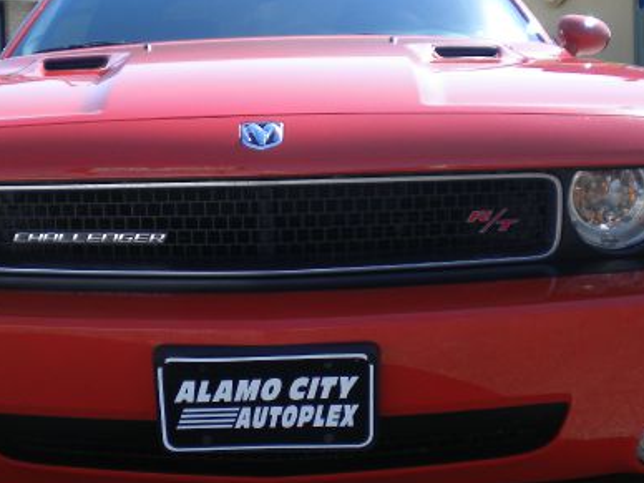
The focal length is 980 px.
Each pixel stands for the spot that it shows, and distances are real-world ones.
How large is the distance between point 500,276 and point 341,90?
0.45 metres

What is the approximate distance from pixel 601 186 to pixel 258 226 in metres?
0.61

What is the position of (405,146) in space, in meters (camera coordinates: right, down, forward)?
(0.14, -0.16, 1.64)

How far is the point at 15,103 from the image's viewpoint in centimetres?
184

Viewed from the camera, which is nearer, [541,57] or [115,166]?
[115,166]

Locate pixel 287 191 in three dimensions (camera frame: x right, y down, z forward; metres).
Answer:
(-0.06, -0.08, 1.67)

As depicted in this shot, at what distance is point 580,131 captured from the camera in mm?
1711

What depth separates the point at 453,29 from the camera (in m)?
2.81

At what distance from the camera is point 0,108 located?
1.81 m

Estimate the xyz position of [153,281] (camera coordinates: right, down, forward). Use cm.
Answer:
(-29, 7, 165)

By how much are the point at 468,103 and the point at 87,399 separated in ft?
2.76

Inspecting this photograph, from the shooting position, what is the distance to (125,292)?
1.64 metres

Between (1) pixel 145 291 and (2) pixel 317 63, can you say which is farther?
(2) pixel 317 63

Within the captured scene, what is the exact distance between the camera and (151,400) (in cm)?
158

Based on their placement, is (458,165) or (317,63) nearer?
(458,165)

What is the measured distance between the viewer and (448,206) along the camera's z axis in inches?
67.8

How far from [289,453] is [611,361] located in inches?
21.8

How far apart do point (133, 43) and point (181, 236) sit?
1163 millimetres

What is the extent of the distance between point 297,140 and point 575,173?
49cm

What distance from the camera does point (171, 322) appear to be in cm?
155

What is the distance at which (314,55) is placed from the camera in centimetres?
220
